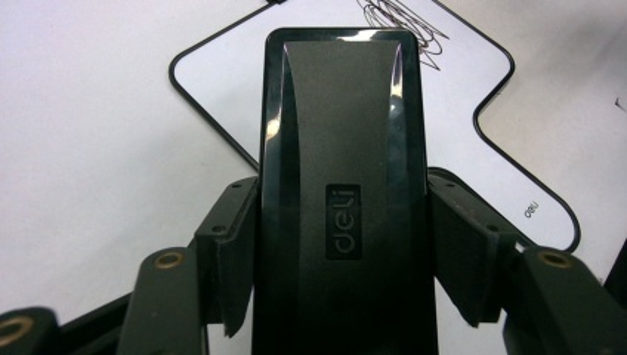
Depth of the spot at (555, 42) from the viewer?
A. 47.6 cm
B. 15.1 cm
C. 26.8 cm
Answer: C
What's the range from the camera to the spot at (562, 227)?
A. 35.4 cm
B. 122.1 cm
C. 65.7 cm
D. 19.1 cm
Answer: D
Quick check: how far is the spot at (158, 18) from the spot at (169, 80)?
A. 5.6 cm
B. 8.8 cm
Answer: A
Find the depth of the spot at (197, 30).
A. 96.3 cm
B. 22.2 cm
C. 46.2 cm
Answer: B
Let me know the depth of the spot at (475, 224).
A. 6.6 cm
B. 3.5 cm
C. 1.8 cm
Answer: A
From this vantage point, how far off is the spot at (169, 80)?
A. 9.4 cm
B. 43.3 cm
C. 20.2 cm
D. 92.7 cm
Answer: C
